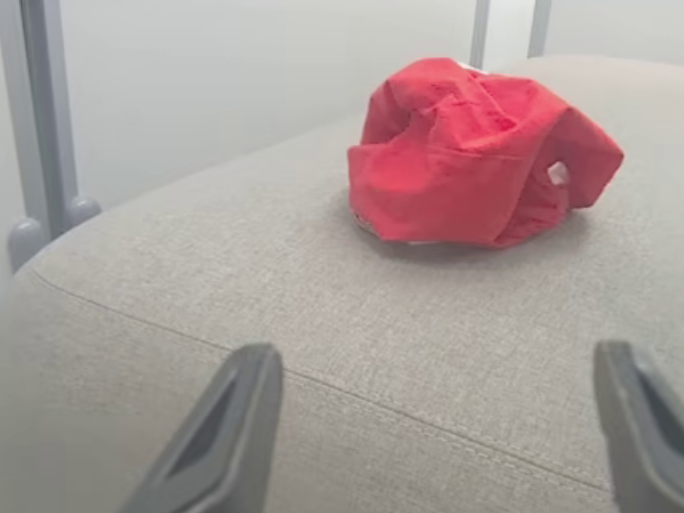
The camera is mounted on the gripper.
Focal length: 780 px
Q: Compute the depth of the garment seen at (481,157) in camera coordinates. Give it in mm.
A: roughly 420 millimetres
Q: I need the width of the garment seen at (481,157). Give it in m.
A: roughly 0.099 metres
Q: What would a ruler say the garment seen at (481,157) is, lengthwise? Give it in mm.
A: roughly 160 millimetres
